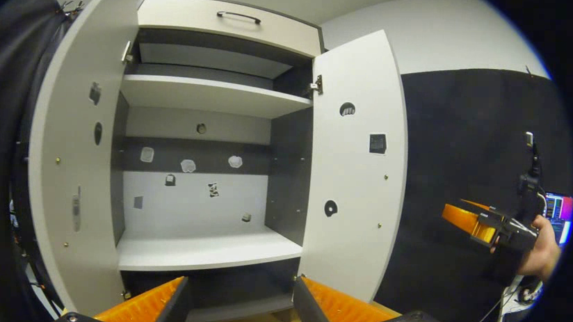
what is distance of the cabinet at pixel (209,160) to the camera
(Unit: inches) ~26.6 inches
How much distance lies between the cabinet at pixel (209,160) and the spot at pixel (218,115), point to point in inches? ~6.8 inches
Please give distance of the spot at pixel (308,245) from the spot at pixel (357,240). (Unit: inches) ~6.3 inches
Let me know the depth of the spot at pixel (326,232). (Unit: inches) ~18.2 inches
